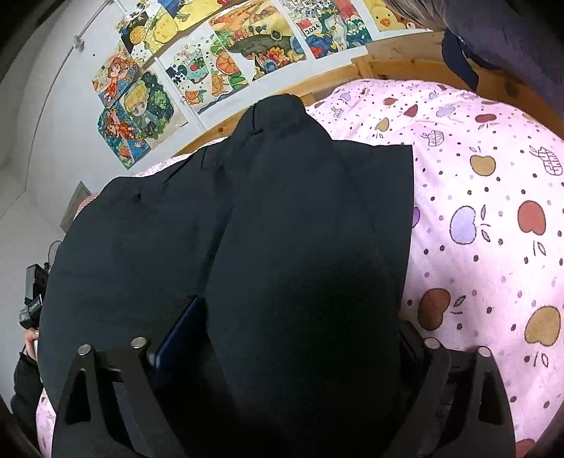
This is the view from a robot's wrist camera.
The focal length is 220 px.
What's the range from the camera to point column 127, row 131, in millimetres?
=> About 796 millimetres
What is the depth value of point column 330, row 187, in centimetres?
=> About 9.5 centimetres
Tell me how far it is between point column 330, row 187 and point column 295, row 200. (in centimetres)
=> About 1.7 centimetres
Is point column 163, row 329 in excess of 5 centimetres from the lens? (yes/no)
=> Yes
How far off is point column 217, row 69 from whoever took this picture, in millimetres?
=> About 647 millimetres
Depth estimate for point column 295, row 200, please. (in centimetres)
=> About 9.5 centimetres
